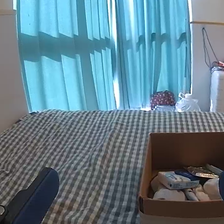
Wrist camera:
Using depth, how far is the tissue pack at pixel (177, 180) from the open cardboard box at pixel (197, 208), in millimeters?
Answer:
~83 millimeters
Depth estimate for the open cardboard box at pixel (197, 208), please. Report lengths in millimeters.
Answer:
~250 millimeters
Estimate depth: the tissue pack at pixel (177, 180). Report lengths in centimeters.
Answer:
~33.0 centimeters
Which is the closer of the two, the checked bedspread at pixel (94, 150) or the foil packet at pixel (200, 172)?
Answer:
the foil packet
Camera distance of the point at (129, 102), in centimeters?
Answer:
~252.9 centimeters
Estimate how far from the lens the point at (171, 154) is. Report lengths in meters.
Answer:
~0.432 meters
